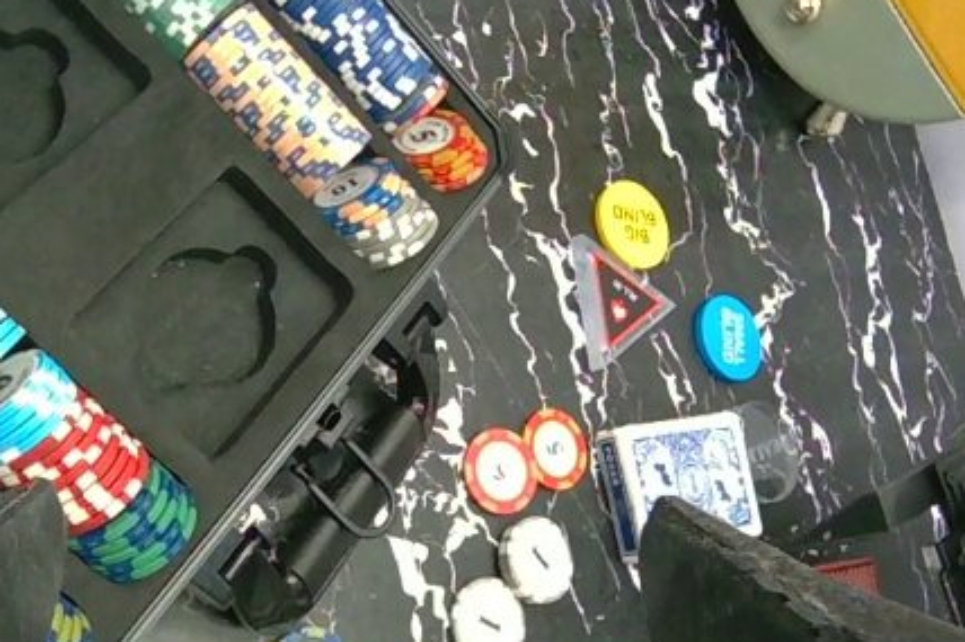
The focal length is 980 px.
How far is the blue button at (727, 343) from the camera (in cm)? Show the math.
True size ~ 4.9 cm
Edges: (727, 296), (727, 379)
Apparent size = 379 - 296 = 83 px
Depth = focal length * true size / apparent size = 980 * 4.9 / 83 = 57.9 cm
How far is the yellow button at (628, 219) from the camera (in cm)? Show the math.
True size ~ 5.0 cm
Edges: (602, 193), (664, 255)
Apparent size = sqrt((664 - 602)**2 + (255 - 193)**2) = 88 px
Depth = focal length * true size / apparent size = 980 * 5.0 / 88 = 55.7 cm
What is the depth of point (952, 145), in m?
0.74
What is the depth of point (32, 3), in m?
0.34
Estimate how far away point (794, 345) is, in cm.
59.4
